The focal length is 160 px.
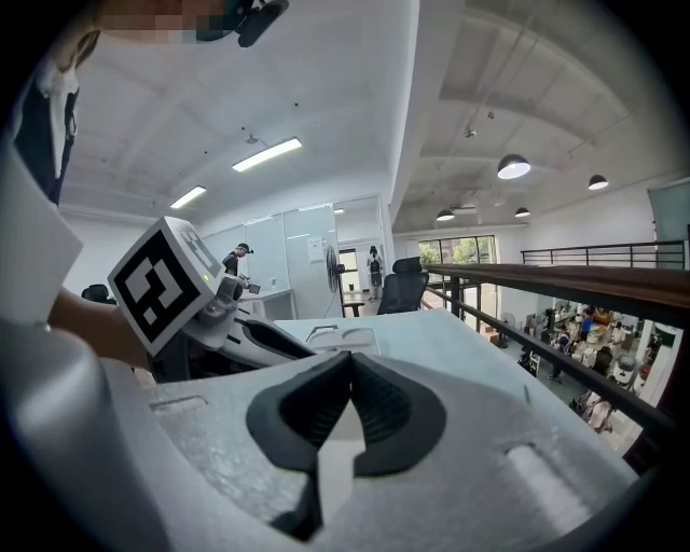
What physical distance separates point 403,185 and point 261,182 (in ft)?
10.173

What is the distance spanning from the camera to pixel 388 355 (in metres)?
0.466

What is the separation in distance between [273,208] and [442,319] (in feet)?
11.974

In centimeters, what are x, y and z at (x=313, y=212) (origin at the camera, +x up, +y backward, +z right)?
(122.2, -312.5, -69.2)

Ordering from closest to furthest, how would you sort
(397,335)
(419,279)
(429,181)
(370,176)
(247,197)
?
(397,335), (419,279), (370,176), (247,197), (429,181)

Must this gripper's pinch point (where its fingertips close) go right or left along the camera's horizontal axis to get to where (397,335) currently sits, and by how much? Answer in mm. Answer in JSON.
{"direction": "right", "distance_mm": 197}

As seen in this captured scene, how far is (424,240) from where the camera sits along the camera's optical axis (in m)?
5.044

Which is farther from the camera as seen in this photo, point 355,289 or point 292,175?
point 355,289

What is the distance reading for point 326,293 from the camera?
3.150 metres

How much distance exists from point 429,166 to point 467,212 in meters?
2.043

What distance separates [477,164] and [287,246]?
198.05 inches

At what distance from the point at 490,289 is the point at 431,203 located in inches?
143.54

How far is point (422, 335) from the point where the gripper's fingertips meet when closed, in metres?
0.554

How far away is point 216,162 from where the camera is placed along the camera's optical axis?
2411 mm

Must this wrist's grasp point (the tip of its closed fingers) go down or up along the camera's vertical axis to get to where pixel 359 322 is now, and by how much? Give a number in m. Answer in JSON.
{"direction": "down", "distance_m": 0.195}

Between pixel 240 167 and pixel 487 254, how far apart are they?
23.639ft

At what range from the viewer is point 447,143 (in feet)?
8.246

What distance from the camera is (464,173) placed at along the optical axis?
3462mm

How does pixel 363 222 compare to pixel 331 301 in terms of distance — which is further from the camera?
pixel 363 222

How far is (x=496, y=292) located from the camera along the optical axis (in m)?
4.524

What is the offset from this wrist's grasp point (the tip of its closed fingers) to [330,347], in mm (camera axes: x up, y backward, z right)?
(-142, -301, -38)

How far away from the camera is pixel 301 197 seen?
3115 mm

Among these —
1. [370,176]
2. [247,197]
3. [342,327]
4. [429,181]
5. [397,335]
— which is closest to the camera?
[397,335]

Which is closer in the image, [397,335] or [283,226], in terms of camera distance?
[397,335]

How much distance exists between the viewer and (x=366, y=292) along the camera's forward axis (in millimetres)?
5075

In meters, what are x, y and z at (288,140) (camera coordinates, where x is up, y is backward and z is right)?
(1.724, -1.702, -0.767)

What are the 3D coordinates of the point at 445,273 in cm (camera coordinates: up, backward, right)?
(0.2, -95.6, 63.0)
